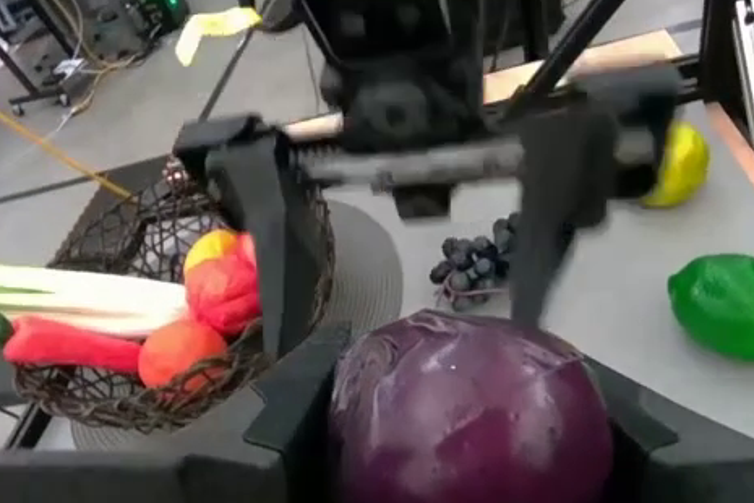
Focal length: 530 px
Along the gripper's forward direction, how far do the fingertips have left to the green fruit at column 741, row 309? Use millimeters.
Approx. 207 mm.
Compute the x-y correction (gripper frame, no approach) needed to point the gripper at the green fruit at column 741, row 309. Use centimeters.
Right 21.8 cm and down 8.8 cm.
